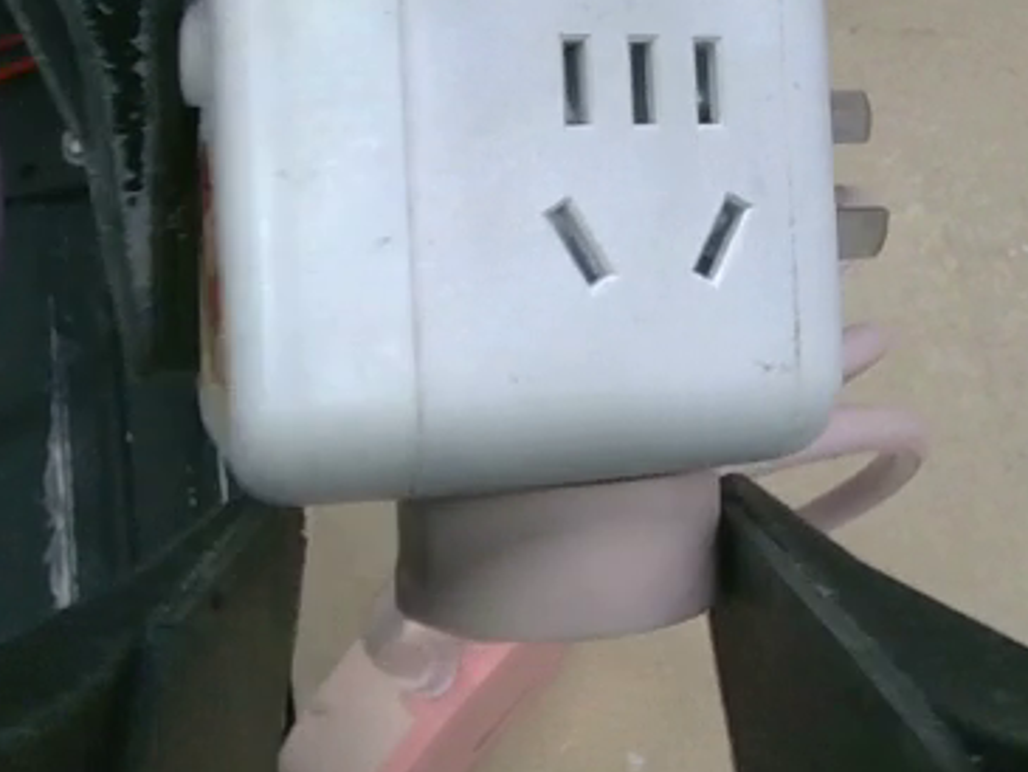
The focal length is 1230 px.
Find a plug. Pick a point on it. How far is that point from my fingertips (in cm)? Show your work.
Where the fingertips would meet: pixel (502, 470), depth ≈ 14.8 cm
Plug: pixel (508, 52), depth ≈ 10.7 cm
Forward = object depth - fingertip depth = 10.7 - 14.8 = -4.1 cm
Right of the fingertips ≈ 0.1 cm
Down from the fingertips ≈ -4.4 cm
Straight-line distance = √(forward² + right² + down²) = √((-4.1)² + 0.1² + (-4.4)²) = 6.0 cm
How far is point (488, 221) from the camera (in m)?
0.105
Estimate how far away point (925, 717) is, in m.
0.073
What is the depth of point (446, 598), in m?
0.121
